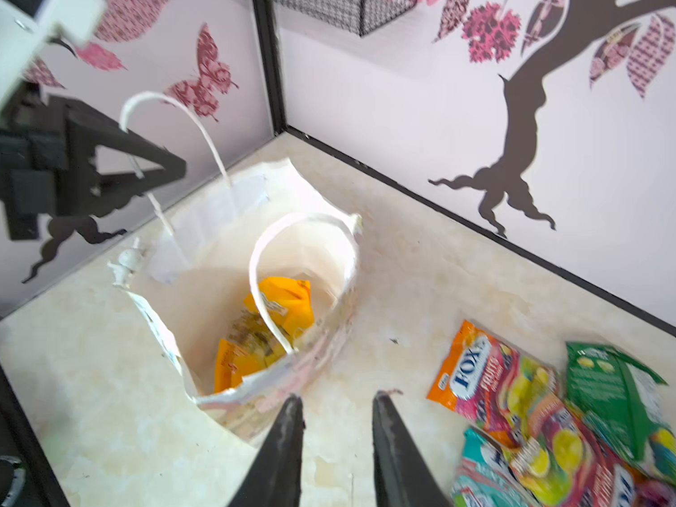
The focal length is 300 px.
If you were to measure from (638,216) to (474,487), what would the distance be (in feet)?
1.52

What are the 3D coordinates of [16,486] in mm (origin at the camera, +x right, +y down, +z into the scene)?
(-385, 260, 371)

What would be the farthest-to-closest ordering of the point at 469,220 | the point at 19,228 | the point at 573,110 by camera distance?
the point at 469,220, the point at 573,110, the point at 19,228

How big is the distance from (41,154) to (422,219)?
0.59 metres

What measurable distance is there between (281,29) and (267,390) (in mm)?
737

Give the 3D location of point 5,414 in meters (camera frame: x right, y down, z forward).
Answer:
(-0.468, 0.211, 0.431)

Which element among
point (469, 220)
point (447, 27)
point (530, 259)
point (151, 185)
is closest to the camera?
point (151, 185)

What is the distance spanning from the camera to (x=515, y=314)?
1.710 feet

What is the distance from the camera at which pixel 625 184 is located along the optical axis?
1.534 ft

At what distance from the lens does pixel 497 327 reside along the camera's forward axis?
0.51m

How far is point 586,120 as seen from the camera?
45.1cm

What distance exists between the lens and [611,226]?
0.51m

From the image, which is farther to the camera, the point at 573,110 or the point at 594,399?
the point at 573,110

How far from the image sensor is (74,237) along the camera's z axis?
601 millimetres

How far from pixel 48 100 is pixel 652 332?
0.80 meters

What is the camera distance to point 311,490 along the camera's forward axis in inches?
15.19

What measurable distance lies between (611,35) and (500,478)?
535mm

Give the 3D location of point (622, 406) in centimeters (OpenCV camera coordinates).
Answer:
(37.7, 18.9, 40.9)

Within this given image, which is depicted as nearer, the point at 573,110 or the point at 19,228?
the point at 19,228

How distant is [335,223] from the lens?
1.004 ft

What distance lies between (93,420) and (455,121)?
0.74 m

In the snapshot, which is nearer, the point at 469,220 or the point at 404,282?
the point at 404,282

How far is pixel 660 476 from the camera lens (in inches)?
15.09
